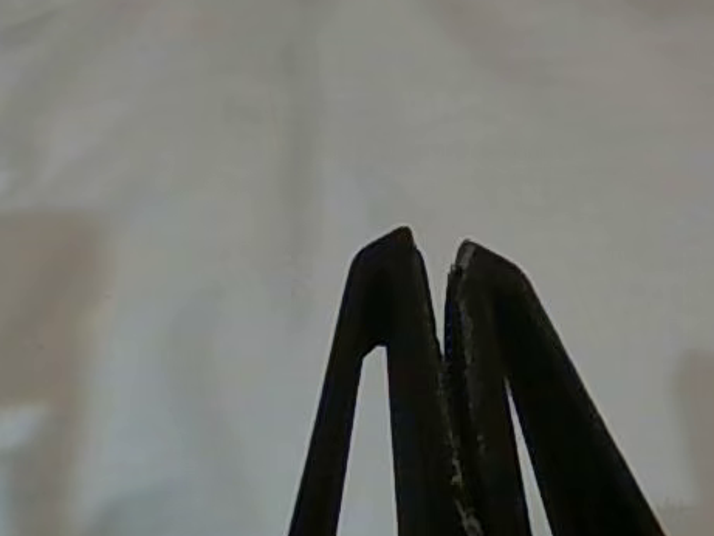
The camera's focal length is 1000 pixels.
How much further from the camera does point (87, 143) appear to be than point (597, 213)?
About 10.2 cm.
Say how far point (67, 525) is from point (87, 143).
Just about 16.1 cm.
Point (287, 349) is how far from point (597, 213)?
Roughly 13.7 cm in a straight line.
Checking: how far is point (212, 363) from my camera right now?
The depth is 40.0 cm.
closer to camera: point (671, 147) or point (205, 261)?
Point (671, 147) is the nearer one.
What's the camera's distance to point (287, 349)?
39.7 cm or so.
How far off is point (67, 525) from whoever took this picture?
Approximately 41.7 cm.
